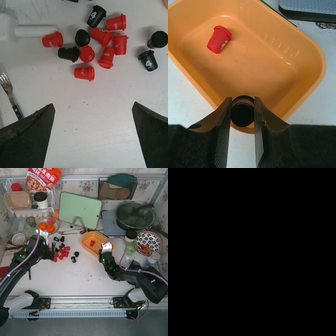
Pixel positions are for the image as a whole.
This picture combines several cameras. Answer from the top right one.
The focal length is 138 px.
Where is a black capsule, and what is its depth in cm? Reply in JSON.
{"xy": [242, 112], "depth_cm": 13.5}
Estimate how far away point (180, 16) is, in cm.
23.7
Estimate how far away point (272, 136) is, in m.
0.047
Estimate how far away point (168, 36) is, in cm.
22.8
